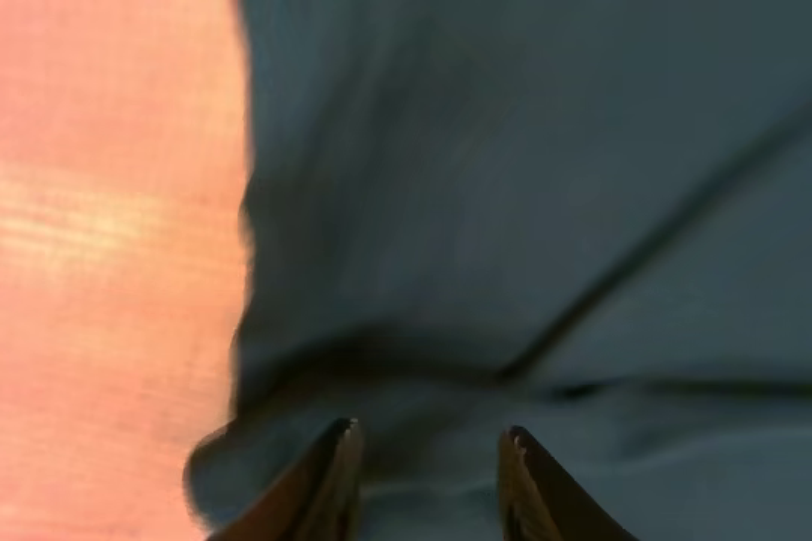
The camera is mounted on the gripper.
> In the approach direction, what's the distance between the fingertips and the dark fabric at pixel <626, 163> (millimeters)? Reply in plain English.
117 mm or so.
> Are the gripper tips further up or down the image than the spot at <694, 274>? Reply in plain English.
The gripper tips are further down in the image.
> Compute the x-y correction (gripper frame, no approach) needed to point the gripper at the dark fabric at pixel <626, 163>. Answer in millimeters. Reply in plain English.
You'd move 75 mm right and 27 mm up.
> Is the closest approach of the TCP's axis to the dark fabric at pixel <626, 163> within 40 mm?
no
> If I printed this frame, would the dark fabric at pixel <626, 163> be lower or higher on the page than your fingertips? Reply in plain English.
In the frame, the dark fabric at pixel <626, 163> appears higher than the fingertips.
